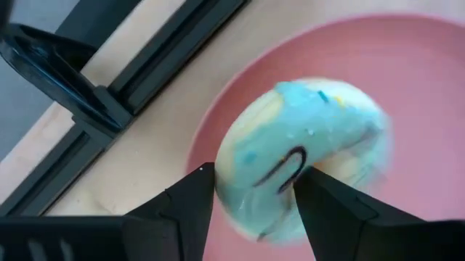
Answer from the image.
Q: Check the distance from my fingertips to the donut. (in inches)
A: 1.4 inches
